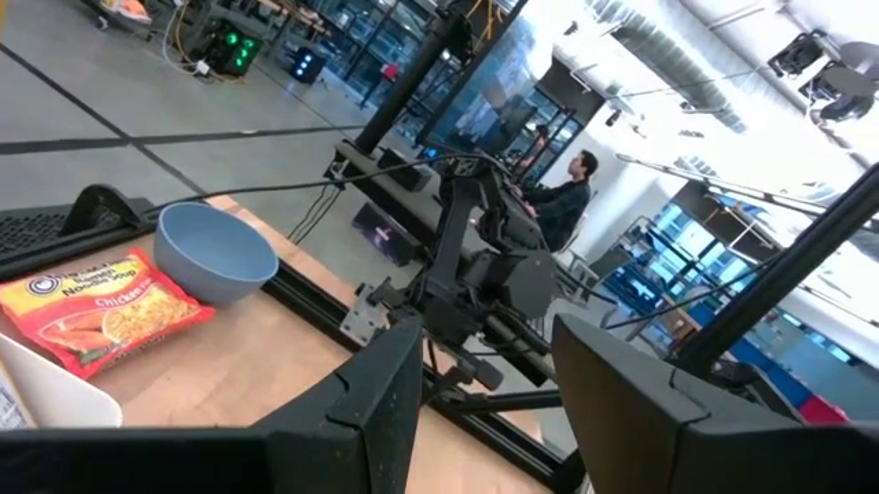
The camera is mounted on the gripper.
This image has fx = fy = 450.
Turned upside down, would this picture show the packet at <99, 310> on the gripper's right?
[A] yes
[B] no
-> A
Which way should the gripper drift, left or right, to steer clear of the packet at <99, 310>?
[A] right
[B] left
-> A
